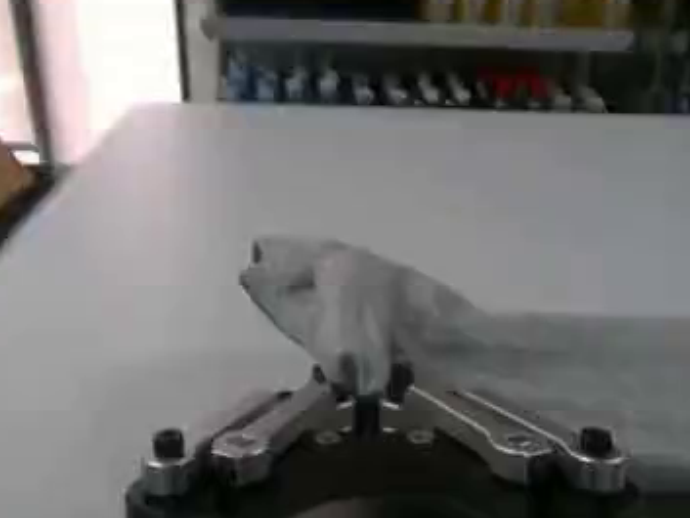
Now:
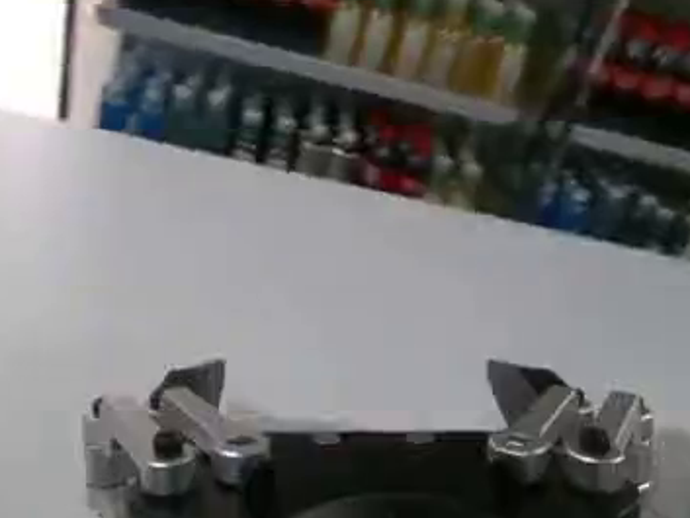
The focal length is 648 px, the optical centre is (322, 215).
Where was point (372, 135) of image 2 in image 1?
[484, 92]
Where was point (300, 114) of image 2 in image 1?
[408, 84]
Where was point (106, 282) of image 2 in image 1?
[350, 222]
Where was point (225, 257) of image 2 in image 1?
[442, 187]
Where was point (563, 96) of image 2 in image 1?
[683, 8]
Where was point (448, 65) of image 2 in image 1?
[553, 2]
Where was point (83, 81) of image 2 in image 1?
[200, 96]
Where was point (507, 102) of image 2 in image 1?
[621, 27]
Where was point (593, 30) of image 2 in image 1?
out of view
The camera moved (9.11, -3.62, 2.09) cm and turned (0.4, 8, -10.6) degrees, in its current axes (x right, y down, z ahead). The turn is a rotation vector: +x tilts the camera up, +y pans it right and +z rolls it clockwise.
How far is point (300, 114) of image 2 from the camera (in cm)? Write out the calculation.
In image 1: (408, 84)
Lens distortion: small
Corrected for the turn = (408, 84) rotated by (-0.4, -8, 10.6) degrees = (339, 100)
Shift in x = 339 − 300 = 39 px
Pixels from centre = 339 − 322 = 17 px
Depth = (focal length × move right − pixels from centre × move ahead) ÷ shift = (648 × 9.11 − 17 × 2.09) ÷ 39 = (5903.28 − 35.53) ÷ 39 = 5867.75 ÷ 39 = 150.5 cm
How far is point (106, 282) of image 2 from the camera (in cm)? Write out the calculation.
In image 1: (350, 222)
Lens distortion: small
Corrected for the turn = (350, 222) rotated by (-0.4, -8, 10.6) degrees = (258, 223)
Shift in x = 258 − 106 = 152 px
Pixels from centre = 258 − 322 = -64 px
Depth = (focal length × move right − pixels from centre × move ahead) ÷ shift = (648 × 9.11 − (-64) × 2.09) ÷ 152 = (5903.28 − (-133.76)) ÷ 152 = 6037.04 ÷ 152 = 39.7 cm
